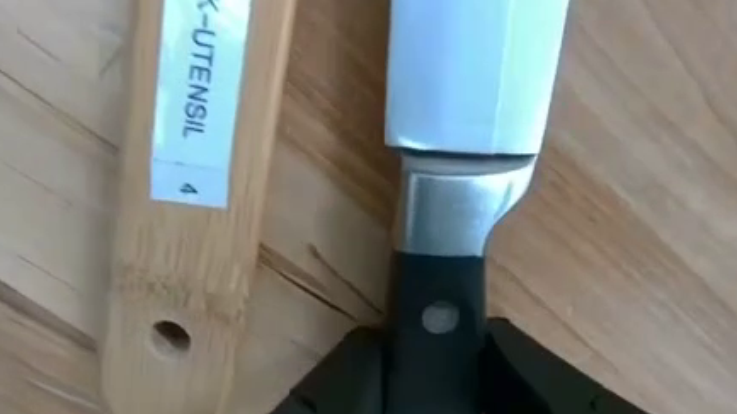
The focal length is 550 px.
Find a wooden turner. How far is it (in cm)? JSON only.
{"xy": [205, 142], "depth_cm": 8.4}
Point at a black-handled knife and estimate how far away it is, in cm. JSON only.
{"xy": [474, 41], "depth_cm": 7.8}
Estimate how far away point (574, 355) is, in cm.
10.8
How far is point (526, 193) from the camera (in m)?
0.10
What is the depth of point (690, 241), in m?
0.10
